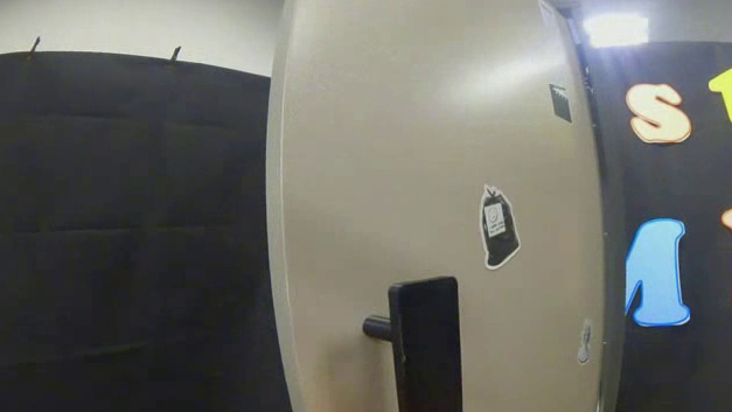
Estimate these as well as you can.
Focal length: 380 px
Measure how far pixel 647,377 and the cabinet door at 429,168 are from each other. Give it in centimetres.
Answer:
Around 94.7 centimetres, point to point.
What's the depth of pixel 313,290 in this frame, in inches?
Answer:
It's 5.2 inches away.
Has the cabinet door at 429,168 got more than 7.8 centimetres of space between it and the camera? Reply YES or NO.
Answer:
YES
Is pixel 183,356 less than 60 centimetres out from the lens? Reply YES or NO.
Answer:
NO
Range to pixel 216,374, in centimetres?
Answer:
Approximately 92.5 centimetres.
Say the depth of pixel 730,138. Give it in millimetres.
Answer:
It's roughly 633 millimetres from the lens.
